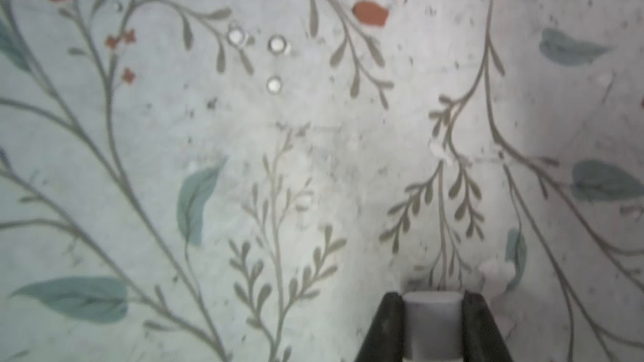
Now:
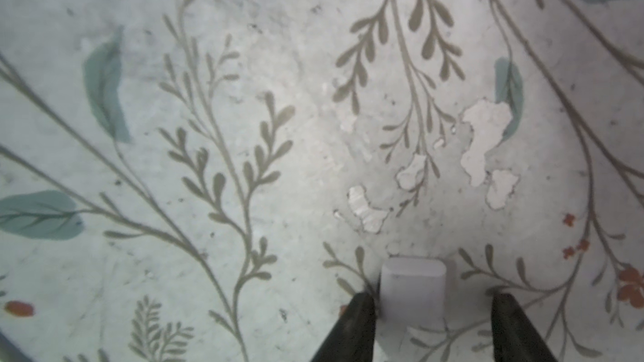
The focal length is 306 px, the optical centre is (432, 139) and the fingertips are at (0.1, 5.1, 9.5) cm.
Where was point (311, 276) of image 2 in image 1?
out of view
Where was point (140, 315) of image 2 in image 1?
out of view
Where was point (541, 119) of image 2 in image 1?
[538, 279]
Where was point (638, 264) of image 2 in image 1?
out of view
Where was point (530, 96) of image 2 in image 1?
[531, 260]
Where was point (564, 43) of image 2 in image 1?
[560, 225]
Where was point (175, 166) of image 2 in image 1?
[231, 272]
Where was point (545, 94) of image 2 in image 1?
[543, 260]
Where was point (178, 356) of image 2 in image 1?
out of view
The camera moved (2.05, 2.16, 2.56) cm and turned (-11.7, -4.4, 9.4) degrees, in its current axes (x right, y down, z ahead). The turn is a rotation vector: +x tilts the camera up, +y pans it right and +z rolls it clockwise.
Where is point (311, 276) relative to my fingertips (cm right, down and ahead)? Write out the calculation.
Same point in image 1: out of view, so can't triangulate
Depth: about 9.5 cm
Right of the camera: about -3.8 cm
Down from the camera: about 4.0 cm
From the fingertips = (right, down, depth) - fingertips = (-3.8, 4.0, 9.5) - (0.1, 5.1, 9.5) = (-3.9, -1.1, 0.0) cm
Between the fingers? maybe
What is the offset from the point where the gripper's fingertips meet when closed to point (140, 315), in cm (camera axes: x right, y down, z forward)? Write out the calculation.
Same point in image 1: out of view, so can't triangulate
Depth: about 9.7 cm
Right of the camera: about -9.3 cm
Down from the camera: about 5.3 cm
From the fingertips = (right, down, depth) - fingertips = (-9.3, 5.3, 9.7) - (0.1, 5.1, 9.5) = (-9.4, 0.2, 0.2) cm
Between the fingers? no
